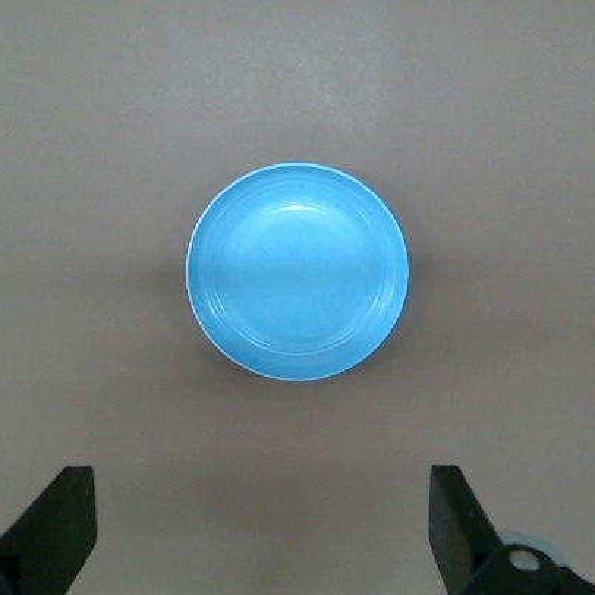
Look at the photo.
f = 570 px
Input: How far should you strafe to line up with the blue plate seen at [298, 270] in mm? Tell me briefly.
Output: Maybe 7 millimeters right.
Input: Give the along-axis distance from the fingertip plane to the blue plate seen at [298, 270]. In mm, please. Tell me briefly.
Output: About 363 millimeters, forward only.
